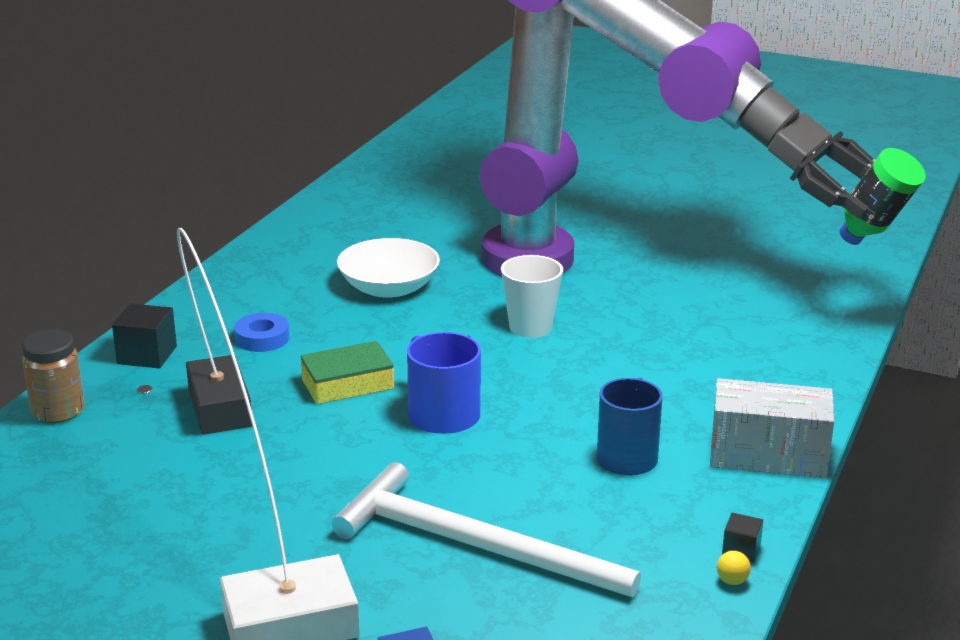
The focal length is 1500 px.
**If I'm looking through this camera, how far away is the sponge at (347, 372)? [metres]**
1.74

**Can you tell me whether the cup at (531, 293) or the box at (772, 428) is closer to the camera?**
box

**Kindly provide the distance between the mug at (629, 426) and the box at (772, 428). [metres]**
0.15

